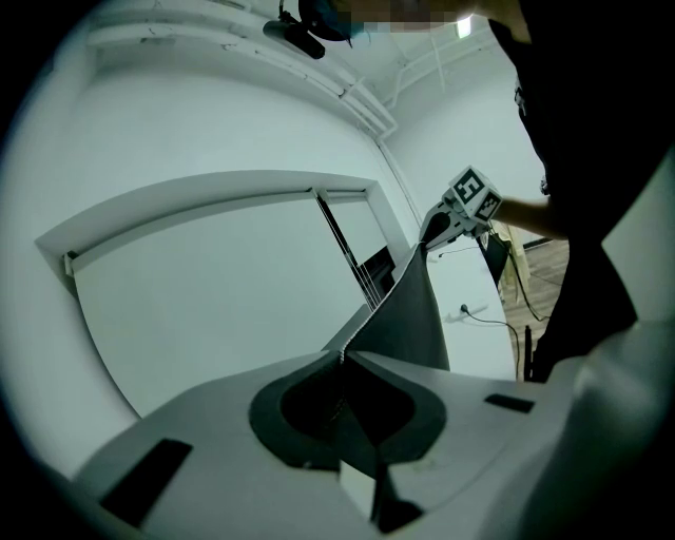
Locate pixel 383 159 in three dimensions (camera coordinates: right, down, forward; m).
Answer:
(0.701, -1.731, 2.180)

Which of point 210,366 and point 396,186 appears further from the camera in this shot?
point 396,186

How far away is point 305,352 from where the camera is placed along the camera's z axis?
69.9 cm

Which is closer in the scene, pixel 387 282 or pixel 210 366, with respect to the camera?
pixel 210 366

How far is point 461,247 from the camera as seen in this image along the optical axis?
1.477 meters

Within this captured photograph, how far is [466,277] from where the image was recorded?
926 mm

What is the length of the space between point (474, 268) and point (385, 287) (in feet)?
2.836

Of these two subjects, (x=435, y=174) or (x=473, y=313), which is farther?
(x=435, y=174)

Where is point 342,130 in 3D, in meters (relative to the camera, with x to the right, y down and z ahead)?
(0.035, -1.545, 1.437)

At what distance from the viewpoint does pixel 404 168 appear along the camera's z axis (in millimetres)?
2364

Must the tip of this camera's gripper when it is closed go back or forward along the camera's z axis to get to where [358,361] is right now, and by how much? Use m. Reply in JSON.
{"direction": "back", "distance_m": 0.022}

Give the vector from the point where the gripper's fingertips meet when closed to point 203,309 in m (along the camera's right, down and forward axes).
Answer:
(-0.509, 0.098, 0.360)

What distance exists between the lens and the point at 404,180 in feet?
7.908

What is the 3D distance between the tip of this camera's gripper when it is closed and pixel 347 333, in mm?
590

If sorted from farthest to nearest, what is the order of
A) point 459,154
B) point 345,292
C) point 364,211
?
point 459,154 → point 364,211 → point 345,292

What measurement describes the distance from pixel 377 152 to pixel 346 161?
1.315 m

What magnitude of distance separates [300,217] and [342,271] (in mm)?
427

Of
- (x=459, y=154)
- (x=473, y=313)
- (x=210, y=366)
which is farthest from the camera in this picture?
(x=459, y=154)

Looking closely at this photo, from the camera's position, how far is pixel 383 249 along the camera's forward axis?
1839mm

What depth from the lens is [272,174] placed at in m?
0.687

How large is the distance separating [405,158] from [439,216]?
280.1 cm

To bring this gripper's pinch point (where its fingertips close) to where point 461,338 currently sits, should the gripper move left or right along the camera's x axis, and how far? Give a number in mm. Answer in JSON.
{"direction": "right", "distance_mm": 517}

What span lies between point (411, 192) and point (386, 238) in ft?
4.590

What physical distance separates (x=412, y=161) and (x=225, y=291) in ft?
10.048

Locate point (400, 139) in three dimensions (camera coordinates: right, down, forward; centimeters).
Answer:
(104.6, -221.4, 217.7)

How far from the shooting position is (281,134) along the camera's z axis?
0.769 metres

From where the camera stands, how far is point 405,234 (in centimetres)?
165.9
